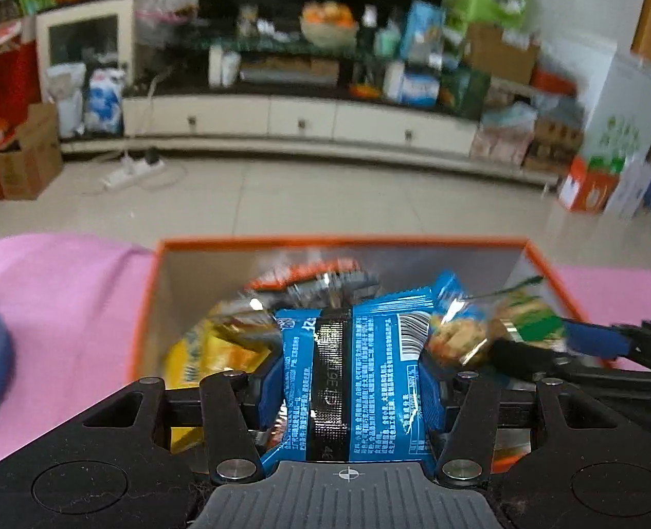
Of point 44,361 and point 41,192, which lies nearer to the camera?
Going with point 44,361.

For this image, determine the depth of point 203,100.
It's roughly 122cm from the lens.

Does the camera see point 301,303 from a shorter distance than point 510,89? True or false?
true

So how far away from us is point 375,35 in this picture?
It's roughly 124cm from the lens.

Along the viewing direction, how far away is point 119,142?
I'd say 126cm.

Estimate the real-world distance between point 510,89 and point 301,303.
Just about 157cm.

